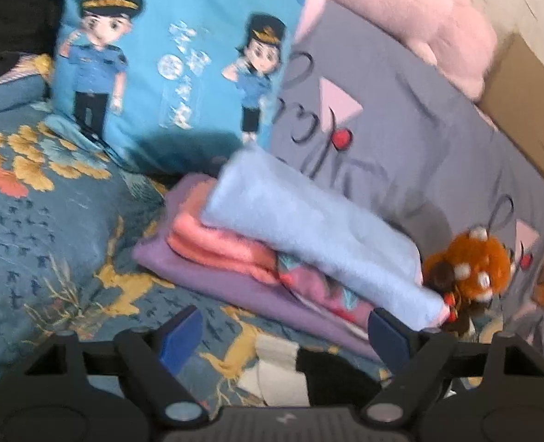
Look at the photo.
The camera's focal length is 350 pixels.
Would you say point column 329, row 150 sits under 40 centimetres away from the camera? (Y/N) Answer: N
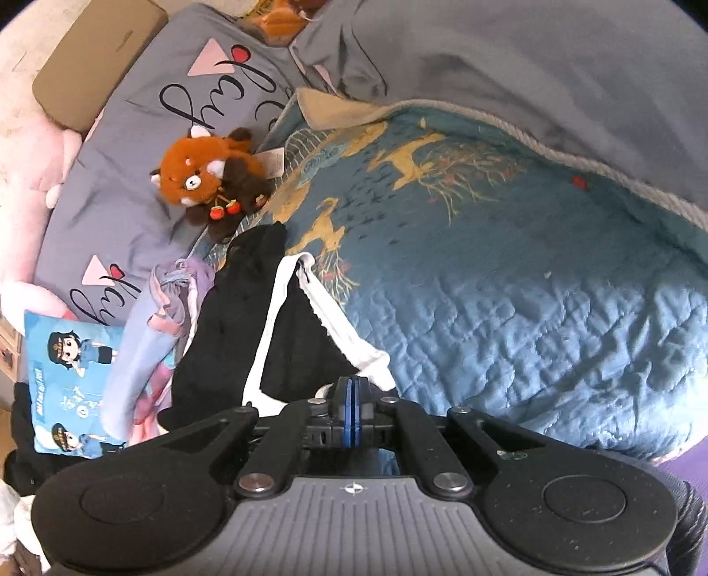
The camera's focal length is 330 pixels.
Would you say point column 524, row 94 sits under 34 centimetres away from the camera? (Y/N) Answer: Y
